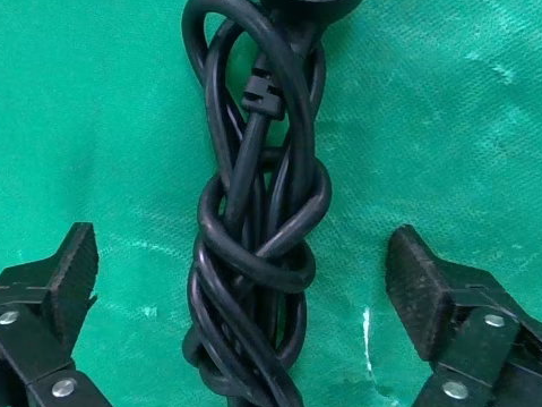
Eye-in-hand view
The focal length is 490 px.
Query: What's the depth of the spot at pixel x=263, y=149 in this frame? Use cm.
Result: Approximately 15.8 cm
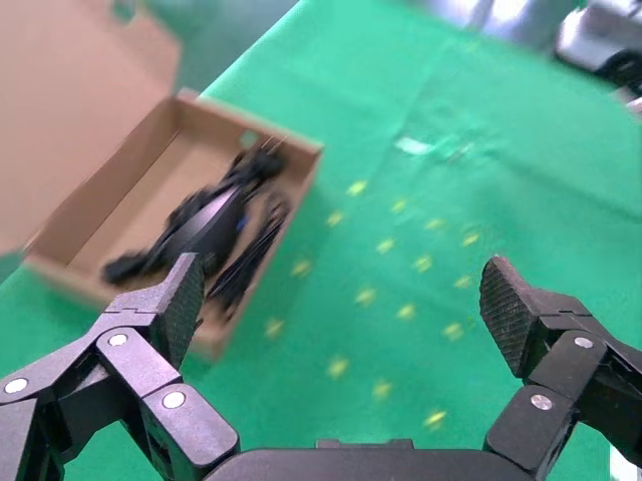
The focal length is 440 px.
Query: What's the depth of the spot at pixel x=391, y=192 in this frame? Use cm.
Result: Approximately 51.0 cm
